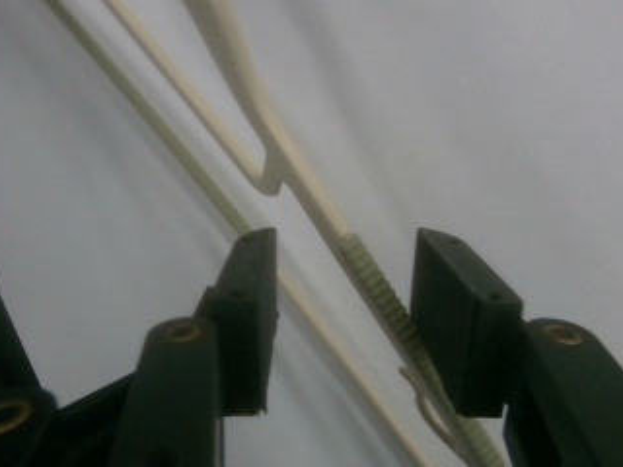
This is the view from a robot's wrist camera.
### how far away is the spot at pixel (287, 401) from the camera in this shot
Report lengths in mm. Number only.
179

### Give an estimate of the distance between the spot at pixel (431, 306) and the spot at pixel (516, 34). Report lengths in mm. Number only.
197

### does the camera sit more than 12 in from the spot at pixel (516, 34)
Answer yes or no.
No

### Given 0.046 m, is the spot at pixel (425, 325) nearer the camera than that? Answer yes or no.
No

